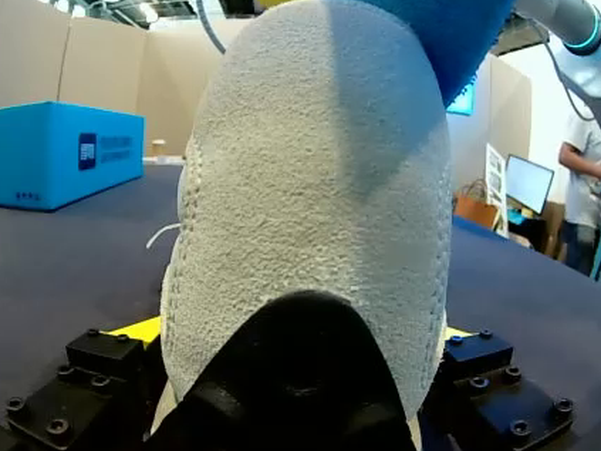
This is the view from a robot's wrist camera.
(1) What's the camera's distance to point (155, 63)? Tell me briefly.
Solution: The scene depth at point (155, 63) is 2.16 m.
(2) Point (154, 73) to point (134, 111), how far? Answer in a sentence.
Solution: The real-world distance between point (154, 73) and point (134, 111) is approximately 0.40 m.
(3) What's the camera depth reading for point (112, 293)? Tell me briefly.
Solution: The picture puts point (112, 293) at a depth of 0.16 m.
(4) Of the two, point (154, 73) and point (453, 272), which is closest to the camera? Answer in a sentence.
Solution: For point (154, 73) versus point (453, 272), closer to the camera is point (453, 272).
